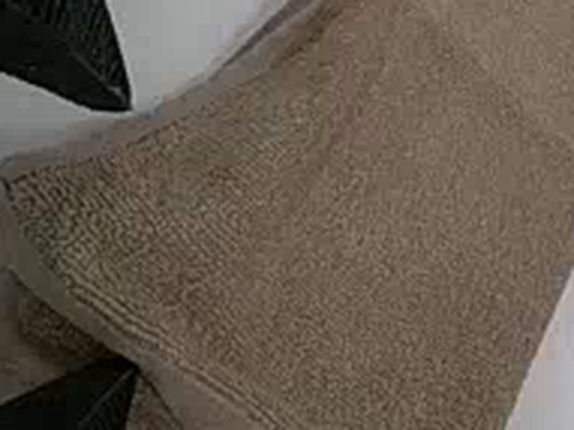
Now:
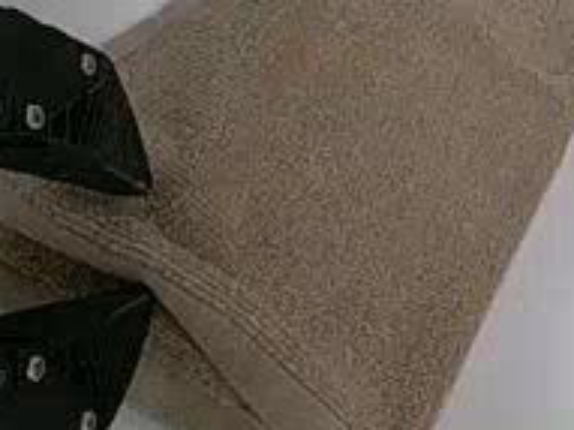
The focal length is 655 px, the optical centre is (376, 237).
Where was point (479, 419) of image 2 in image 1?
out of view
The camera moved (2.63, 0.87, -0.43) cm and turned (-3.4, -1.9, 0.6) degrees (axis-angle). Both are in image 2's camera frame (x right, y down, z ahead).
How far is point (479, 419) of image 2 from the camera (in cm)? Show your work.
In image 1: out of view, so can't triangulate
Estimated depth ≈ 23.8 cm
